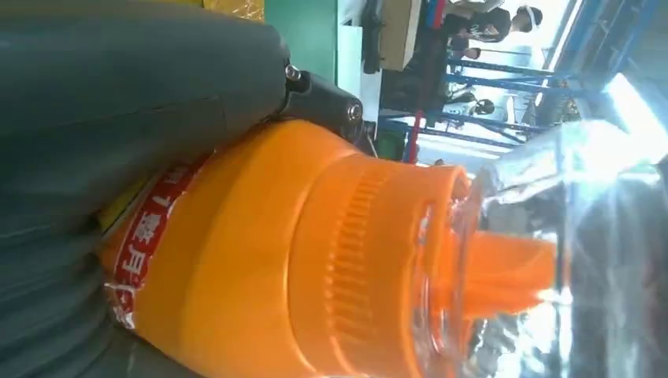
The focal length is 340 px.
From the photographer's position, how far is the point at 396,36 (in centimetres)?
97.5
